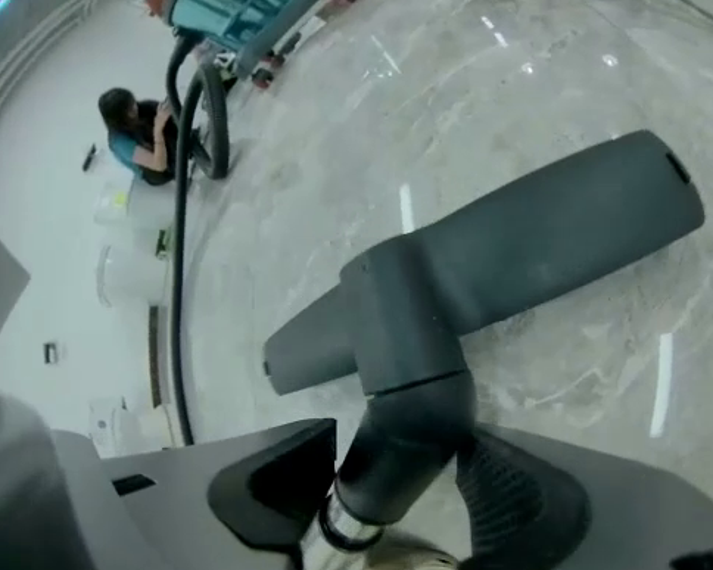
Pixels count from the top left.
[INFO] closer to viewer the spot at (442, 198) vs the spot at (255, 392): spot at (442, 198)
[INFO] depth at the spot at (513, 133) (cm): 10.1
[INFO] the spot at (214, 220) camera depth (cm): 46.7
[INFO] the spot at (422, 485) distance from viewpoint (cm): 6.6
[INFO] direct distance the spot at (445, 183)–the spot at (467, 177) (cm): 1.4
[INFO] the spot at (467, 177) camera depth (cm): 11.7
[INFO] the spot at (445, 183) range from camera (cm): 12.6
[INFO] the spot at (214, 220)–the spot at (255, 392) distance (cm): 40.0
